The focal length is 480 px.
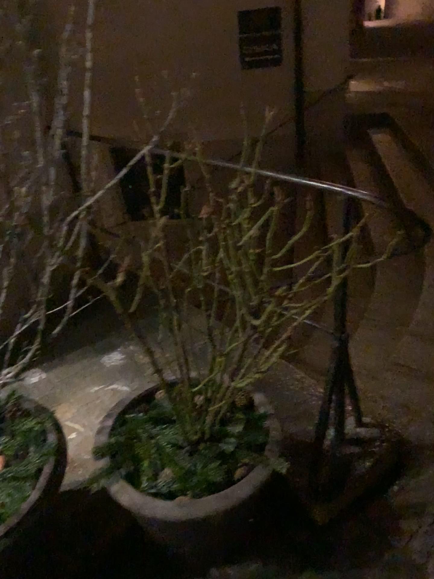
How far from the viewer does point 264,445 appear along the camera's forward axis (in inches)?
49.2

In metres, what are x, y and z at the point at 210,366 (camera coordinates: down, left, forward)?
(0.20, 0.01, 1.17)

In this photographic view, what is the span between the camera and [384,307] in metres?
3.10

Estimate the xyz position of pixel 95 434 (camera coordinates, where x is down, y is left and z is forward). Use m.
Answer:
(0.54, 0.43, 1.72)

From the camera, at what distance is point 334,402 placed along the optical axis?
162cm

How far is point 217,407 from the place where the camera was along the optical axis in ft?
4.06

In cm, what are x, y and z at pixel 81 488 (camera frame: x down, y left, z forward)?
(53, 34, 123)

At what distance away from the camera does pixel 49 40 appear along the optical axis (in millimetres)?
1001

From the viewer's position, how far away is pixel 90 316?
7.99 ft

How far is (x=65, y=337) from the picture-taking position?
2.29 m

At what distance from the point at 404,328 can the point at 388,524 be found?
4.55ft

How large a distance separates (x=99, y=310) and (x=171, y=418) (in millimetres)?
1282

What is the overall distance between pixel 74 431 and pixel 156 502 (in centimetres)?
49

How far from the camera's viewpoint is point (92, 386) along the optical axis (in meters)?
2.00

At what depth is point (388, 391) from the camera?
221cm

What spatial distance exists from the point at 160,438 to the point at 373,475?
2.49 feet
